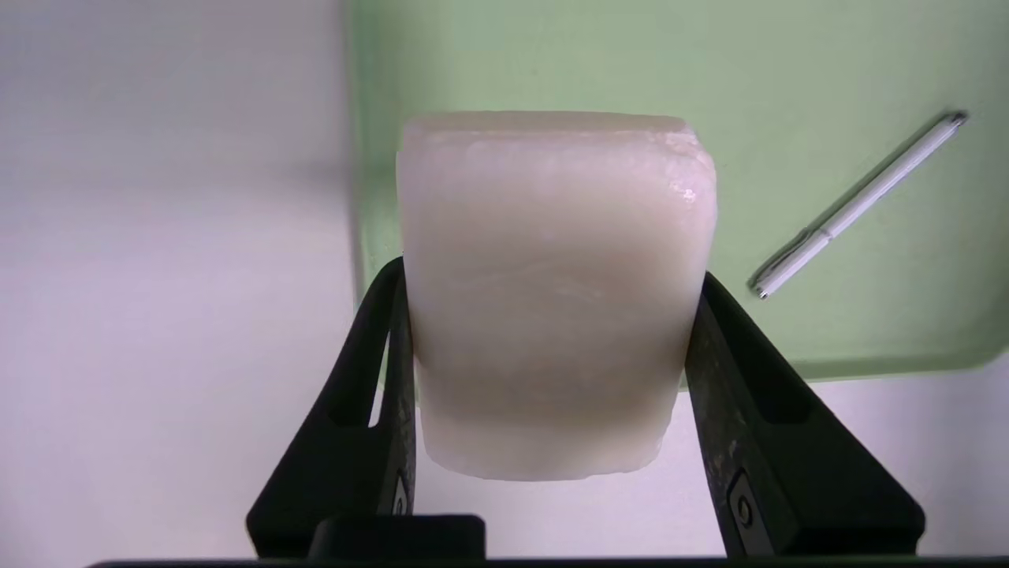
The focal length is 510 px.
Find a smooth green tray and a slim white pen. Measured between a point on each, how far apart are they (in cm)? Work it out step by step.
Smooth green tray: pixel (807, 81), depth ≈ 25.4 cm
Slim white pen: pixel (817, 235), depth ≈ 27.2 cm
Offset across the image ≈ 7.7 cm
Depth offset = 27.2 - 25.4 = 1.8 cm
Total distance = sqrt(offset across the image^2 + depth offset^2) = sqrt(7.7^2 + 1.8^2) = 7.9 cm
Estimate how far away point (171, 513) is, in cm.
27.2
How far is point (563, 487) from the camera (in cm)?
30.4
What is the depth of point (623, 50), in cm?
23.7
